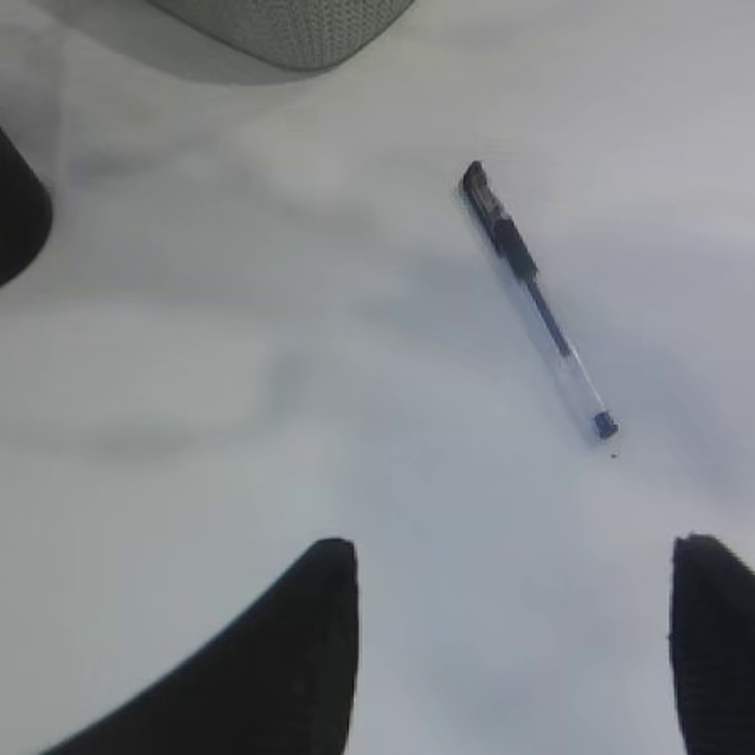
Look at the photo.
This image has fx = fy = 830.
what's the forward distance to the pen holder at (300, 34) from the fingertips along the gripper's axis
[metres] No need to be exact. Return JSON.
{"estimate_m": 0.33}
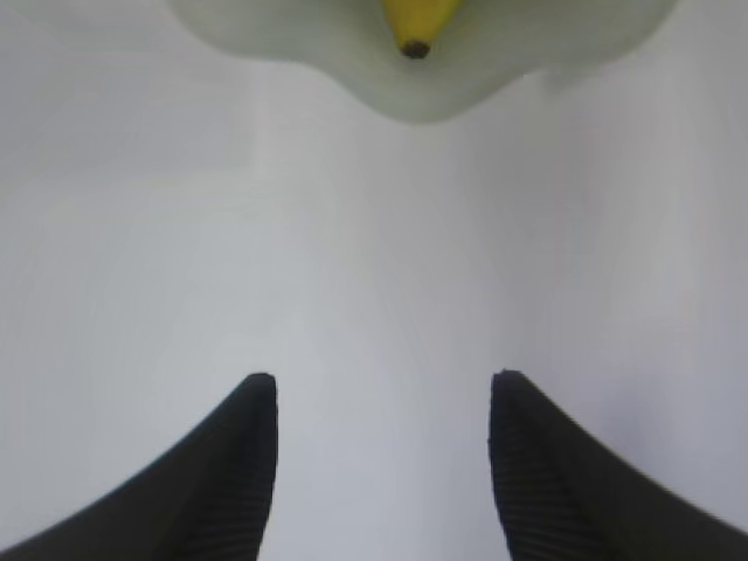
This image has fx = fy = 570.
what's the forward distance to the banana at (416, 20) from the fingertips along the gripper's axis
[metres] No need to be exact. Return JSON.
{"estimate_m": 0.12}
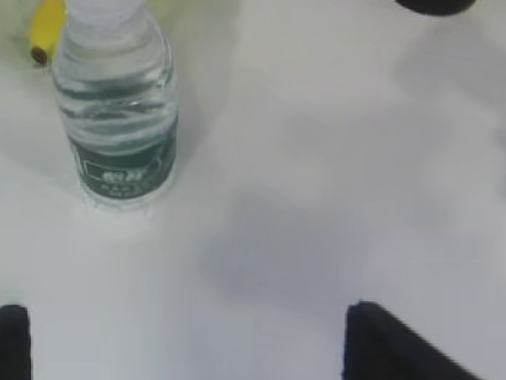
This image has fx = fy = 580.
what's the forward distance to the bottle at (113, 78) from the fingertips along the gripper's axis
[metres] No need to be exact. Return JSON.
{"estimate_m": 0.15}
